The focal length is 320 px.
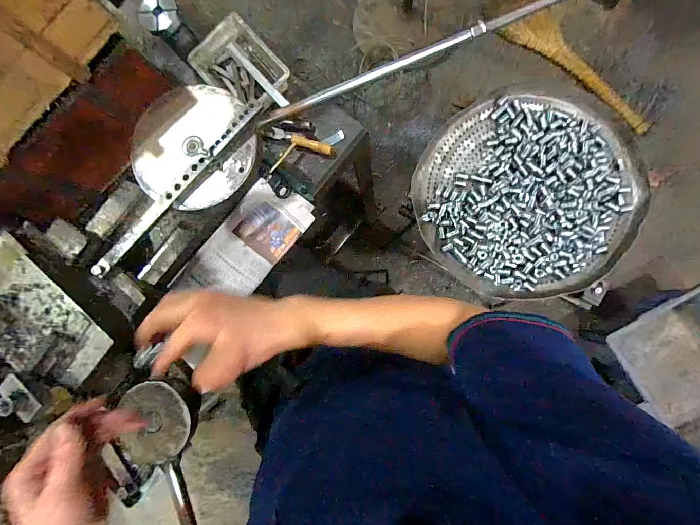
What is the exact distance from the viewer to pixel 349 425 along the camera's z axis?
12.52 inches

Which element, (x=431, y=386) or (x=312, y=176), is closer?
(x=431, y=386)

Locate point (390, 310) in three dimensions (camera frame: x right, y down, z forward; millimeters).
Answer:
(42, 49, 327)

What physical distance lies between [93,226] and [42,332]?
171 mm

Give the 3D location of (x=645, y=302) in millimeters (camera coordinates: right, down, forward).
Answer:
(1038, 140, 1123)

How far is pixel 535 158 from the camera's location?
1.921 ft

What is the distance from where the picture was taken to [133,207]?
52.0 cm

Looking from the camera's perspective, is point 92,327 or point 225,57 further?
point 225,57

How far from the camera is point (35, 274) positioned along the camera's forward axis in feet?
1.339

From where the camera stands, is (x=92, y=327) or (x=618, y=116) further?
(x=618, y=116)

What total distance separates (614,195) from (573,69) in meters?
1.030

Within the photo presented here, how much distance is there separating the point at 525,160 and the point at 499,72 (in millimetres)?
1023

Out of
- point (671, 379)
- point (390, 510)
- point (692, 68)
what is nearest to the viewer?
point (390, 510)

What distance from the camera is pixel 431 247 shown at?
0.597m

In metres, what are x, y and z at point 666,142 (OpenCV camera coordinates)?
(1.322, -0.503, 1.335)

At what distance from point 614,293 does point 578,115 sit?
2.844 feet

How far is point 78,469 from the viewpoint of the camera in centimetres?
27.9

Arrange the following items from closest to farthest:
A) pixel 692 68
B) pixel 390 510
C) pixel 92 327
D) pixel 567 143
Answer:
pixel 390 510, pixel 92 327, pixel 567 143, pixel 692 68

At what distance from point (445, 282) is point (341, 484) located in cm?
40.0

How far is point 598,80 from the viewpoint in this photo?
1.233 metres

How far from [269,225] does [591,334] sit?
1236 millimetres

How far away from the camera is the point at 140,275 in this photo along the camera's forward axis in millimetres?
472

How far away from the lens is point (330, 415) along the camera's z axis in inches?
12.68
